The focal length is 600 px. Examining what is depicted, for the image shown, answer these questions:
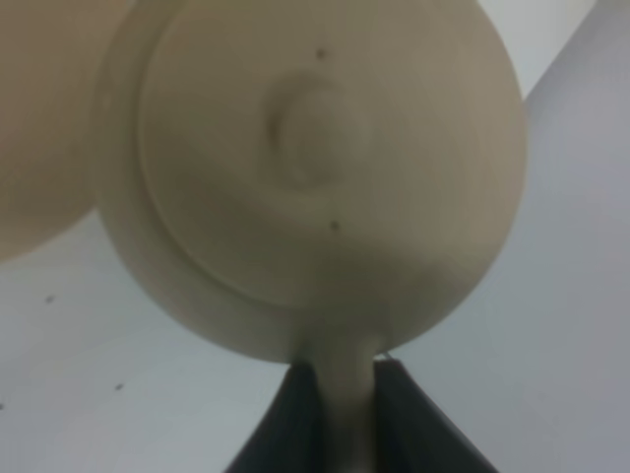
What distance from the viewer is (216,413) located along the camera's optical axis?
0.42m

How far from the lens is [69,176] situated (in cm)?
20.9

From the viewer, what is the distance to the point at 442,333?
521 millimetres

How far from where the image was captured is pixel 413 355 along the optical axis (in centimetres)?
53.0

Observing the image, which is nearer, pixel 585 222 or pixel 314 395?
pixel 314 395

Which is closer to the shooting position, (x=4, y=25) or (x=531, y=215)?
(x=4, y=25)

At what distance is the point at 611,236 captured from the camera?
47.1cm

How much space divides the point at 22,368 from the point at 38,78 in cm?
13.8

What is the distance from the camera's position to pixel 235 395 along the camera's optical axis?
0.42 metres

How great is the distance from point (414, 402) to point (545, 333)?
1.417 ft

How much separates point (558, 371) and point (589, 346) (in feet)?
0.10

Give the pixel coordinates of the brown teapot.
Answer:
[315, 177]

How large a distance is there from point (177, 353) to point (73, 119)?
0.563 feet

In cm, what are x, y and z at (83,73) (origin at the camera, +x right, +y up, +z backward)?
(-7.2, 5.1, -18.7)

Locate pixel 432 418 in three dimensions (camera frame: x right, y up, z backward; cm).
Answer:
(1.8, -2.8, -9.2)

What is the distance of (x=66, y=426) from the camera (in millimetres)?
310

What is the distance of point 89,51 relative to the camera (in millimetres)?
184

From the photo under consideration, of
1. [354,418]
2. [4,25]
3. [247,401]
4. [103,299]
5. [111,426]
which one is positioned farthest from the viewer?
[247,401]
